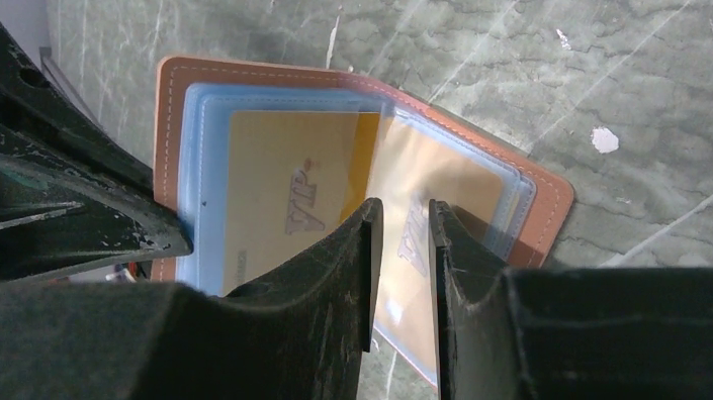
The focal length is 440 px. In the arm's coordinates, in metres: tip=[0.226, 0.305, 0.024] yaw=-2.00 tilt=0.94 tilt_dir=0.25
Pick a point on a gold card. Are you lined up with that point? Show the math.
Gold card: pixel (422, 173)
Going straight down, the gripper lands at: (438, 199)
Offset right in the image ≈ -0.003 m
Offset up in the image ≈ 0.010 m
Image right, in the arm's axes = (cos(yaw), sin(yaw)) = (cos(-2.00), sin(-2.00)) = (-0.416, -0.909)
Image up, in the arm's axes = (-sin(yaw), cos(yaw)) = (0.909, -0.416)
Move = offset right · image right + offset up · image up = -0.003 · (-0.416, -0.909) + 0.010 · (0.909, -0.416) = (0.010, -0.001) m
Goal = tip + move = (0.226, 0.305) + (0.010, -0.001) = (0.236, 0.304) m
Length of the move = √(0.010² + (-0.001)²) = 0.010 m
Lined up (within 0.02 m)? 0.010 < 0.02, so yes
